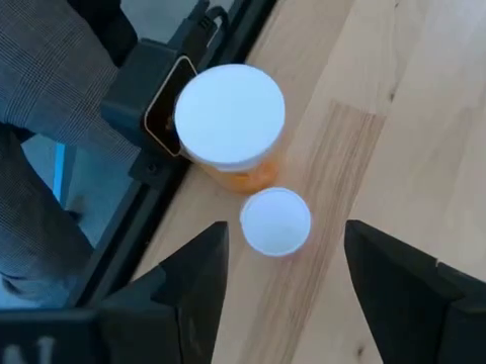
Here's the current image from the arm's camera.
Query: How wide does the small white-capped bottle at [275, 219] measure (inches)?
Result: 1.1 in
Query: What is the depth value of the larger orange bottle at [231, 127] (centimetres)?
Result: 13.2 cm
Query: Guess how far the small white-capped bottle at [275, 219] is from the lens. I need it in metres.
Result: 0.125 m
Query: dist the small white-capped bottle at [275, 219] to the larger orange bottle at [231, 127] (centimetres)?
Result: 4.1 cm
